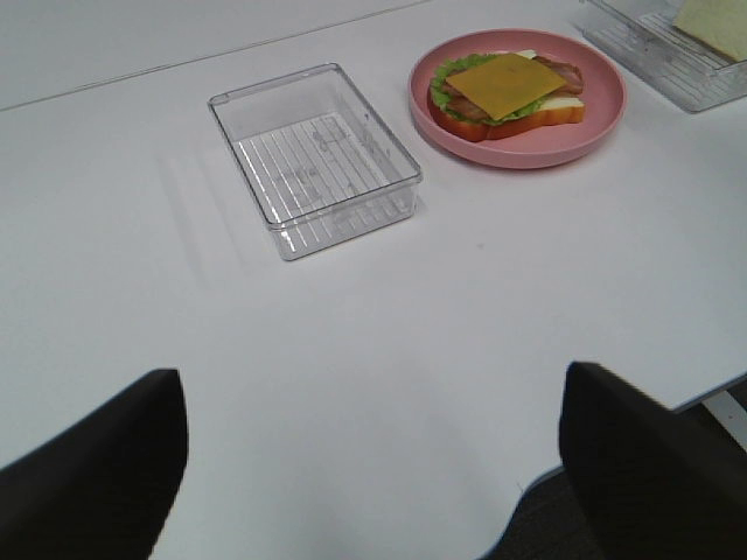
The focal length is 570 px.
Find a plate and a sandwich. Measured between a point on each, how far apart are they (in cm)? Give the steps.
Plate: at (545, 146), depth ≈ 54.8 cm
Sandwich: at (491, 96), depth ≈ 55.5 cm
Gap in the image plane ≈ 7.0 cm
Depth gap = 55.5 - 54.8 = 0.7 cm
Distance = √(gap in the image plane² + depth gap²) = √(7.0² + 0.7²) = 7.0 cm
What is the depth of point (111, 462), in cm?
8.9
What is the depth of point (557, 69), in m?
0.580
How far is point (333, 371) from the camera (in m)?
0.404
